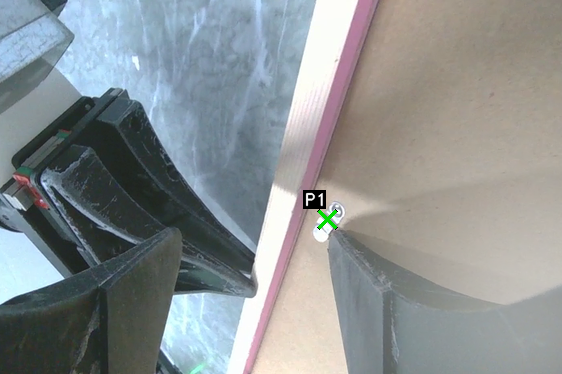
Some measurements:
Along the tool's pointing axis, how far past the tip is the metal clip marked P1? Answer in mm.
8 mm
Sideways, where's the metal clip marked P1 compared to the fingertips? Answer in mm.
31 mm to the right
